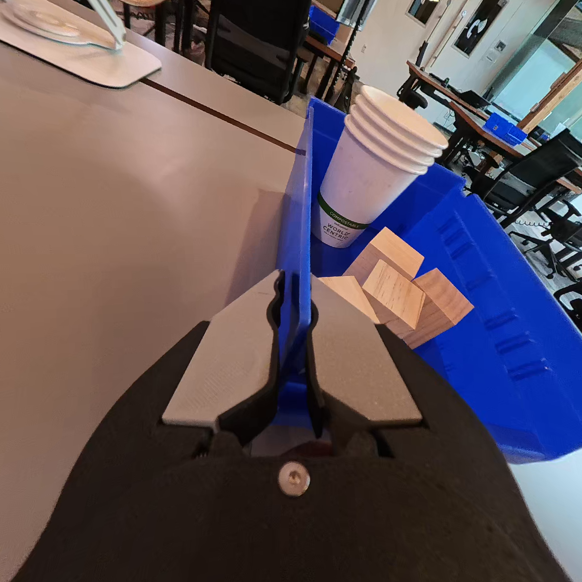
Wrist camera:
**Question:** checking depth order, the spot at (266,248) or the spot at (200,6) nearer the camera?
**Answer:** the spot at (266,248)

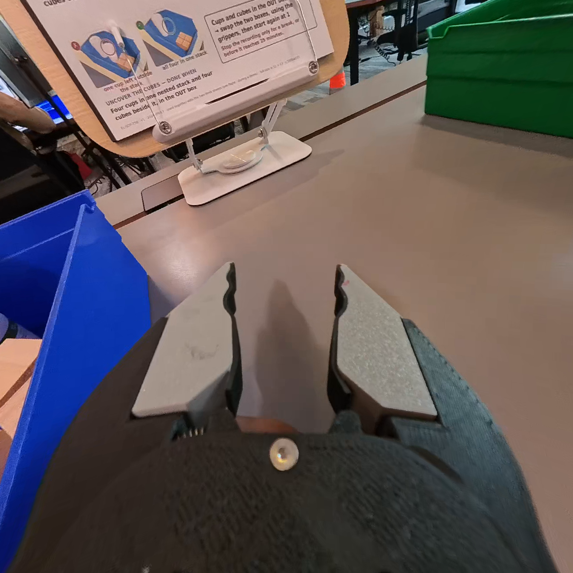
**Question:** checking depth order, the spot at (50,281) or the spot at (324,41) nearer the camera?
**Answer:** the spot at (50,281)

